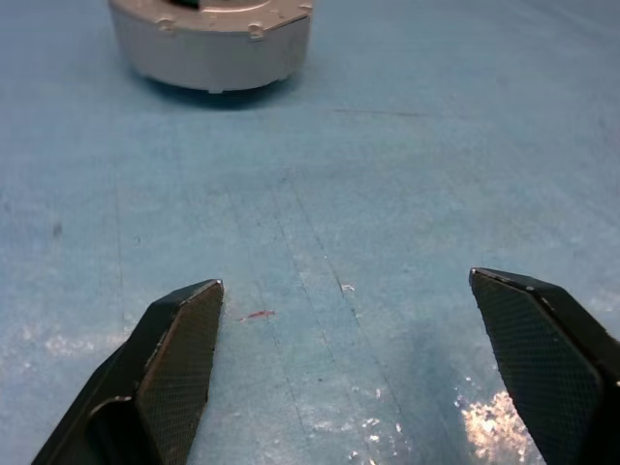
the spot at pixel (87, 256) depth value: 4.8 inches.
closer one (the spot at pixel (572, 173), the spot at pixel (595, 258)): The spot at pixel (595, 258).
camera range to the spot at pixel (196, 15): 6.3 inches.
relative depth the spot at pixel (118, 254) wrt the spot at pixel (351, 441): 1.1 inches.
real distance the spot at pixel (118, 254) to the spot at pixel (87, 256): 0.4 inches.
the spot at pixel (232, 143) depth estimate: 6.7 inches.
est. distance the spot at pixel (232, 143) to the spot at pixel (572, 173): 6.6 inches.
